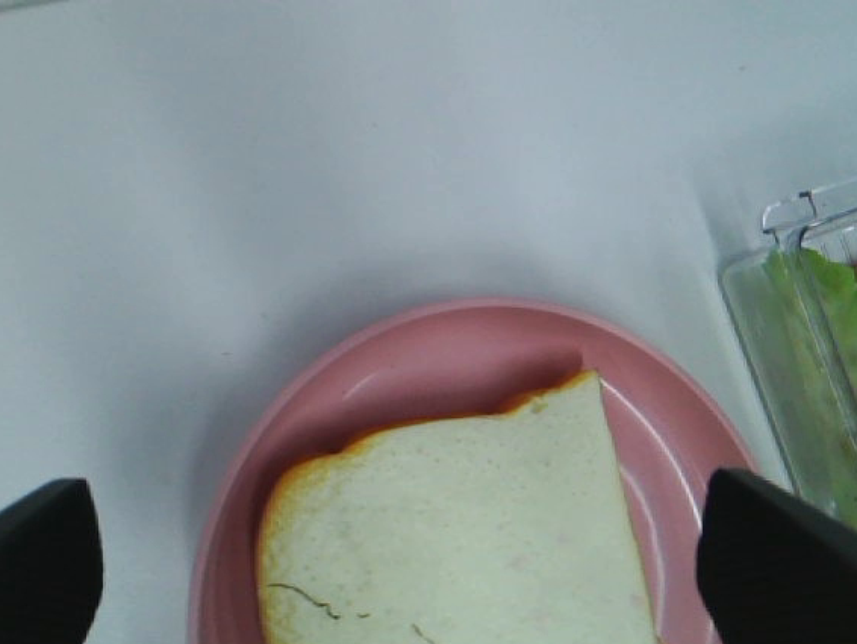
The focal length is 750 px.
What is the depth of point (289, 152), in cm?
27.3
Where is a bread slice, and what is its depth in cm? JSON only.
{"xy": [451, 579], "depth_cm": 25.0}
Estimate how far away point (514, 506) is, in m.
0.258
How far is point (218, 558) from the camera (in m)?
0.236
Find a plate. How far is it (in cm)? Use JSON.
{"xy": [454, 356], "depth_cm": 26.8}
